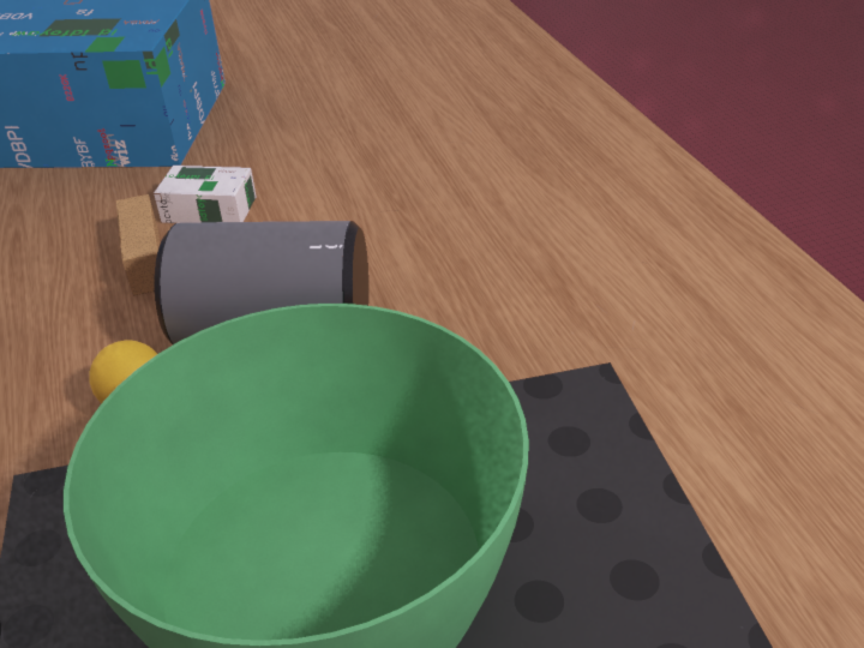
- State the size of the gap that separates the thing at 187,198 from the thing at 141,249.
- ~0.8 centimeters
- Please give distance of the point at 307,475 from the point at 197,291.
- ~12.1 centimeters
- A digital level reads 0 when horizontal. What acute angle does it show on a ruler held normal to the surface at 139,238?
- ~90 deg
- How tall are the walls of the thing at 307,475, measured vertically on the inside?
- ~8.1 centimeters
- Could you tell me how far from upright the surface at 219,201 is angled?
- ~2 deg
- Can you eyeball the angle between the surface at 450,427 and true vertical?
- ~15 deg
